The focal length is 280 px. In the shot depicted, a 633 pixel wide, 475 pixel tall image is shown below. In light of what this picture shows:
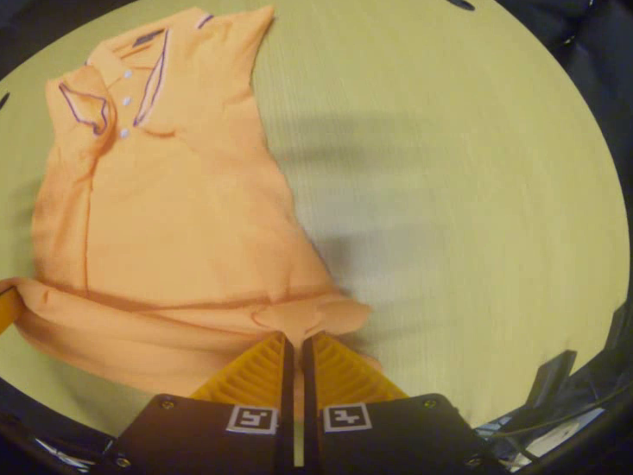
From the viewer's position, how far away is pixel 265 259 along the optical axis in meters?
0.177

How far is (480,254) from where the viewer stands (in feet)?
0.612

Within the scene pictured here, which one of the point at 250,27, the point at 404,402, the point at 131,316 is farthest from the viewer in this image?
the point at 250,27

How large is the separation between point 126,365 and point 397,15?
496 mm

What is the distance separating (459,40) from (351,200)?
0.291 metres

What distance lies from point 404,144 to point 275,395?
0.662 feet

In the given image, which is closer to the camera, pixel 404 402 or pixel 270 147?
pixel 404 402

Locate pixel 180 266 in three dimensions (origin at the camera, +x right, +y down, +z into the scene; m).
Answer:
(-0.093, 0.024, 0.175)

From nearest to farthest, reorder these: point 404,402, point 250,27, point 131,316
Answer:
point 404,402 → point 131,316 → point 250,27

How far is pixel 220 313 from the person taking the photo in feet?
0.540

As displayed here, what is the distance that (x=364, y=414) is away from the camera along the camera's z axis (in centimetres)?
6.9

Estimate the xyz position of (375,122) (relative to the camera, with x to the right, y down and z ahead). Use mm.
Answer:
(48, -102, 198)

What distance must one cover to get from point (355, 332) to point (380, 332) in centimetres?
1.8

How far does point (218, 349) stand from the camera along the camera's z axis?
16.0 centimetres

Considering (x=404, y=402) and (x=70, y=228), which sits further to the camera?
(x=70, y=228)

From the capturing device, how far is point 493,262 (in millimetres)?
186

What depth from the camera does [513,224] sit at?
0.623 ft

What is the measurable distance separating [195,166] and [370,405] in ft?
0.644

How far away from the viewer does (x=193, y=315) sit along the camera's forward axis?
16.4 cm

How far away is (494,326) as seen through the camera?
0.180 meters

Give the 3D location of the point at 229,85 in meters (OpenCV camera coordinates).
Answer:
(-0.071, -0.143, 0.188)

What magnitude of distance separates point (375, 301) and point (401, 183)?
0.097 meters
